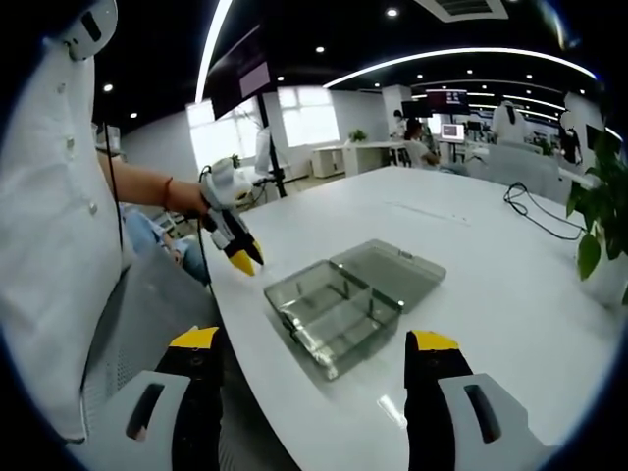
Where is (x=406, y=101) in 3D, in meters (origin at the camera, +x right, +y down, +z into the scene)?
(1.698, -2.561, 2.924)

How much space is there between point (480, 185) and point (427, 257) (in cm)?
68.8

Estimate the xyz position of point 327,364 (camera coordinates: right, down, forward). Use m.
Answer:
(0.012, 0.119, 0.173)

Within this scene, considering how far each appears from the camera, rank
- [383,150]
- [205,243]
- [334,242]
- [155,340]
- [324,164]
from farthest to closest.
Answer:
1. [324,164]
2. [383,150]
3. [205,243]
4. [334,242]
5. [155,340]

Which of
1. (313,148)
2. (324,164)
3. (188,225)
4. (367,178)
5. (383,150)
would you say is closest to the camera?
(367,178)

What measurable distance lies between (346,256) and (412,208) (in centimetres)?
35.1

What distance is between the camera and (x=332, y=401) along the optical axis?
17.2cm

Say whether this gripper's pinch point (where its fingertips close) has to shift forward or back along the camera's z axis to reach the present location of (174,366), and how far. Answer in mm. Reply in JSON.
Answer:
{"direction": "back", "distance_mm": 40}

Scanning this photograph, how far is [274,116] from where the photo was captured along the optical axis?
4531 millimetres

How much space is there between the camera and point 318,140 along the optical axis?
5219 mm

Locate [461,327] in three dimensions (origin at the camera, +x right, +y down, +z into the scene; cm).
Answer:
(19.7, 11.6, 20.9)

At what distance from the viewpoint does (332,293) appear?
1.079ft

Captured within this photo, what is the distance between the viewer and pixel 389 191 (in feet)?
2.507

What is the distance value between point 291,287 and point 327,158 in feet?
16.049

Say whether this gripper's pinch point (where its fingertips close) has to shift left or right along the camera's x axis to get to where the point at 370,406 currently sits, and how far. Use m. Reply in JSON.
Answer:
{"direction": "right", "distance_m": 0.053}

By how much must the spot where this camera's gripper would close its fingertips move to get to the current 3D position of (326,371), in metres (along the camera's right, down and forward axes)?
(0.010, 0.090, 0.081)

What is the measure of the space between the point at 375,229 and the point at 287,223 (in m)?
0.275

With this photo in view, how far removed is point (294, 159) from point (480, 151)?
4.285 metres

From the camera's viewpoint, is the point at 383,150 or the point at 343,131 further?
the point at 343,131

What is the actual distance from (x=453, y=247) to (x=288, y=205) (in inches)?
24.53

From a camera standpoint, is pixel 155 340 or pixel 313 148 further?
pixel 313 148

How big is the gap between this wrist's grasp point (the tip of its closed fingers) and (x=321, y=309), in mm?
181

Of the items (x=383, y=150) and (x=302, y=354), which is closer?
(x=302, y=354)

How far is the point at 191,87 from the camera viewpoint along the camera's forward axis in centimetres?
304.3

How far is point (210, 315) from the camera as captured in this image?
1.065 feet

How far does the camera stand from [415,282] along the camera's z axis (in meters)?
0.275

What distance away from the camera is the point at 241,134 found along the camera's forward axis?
4354mm
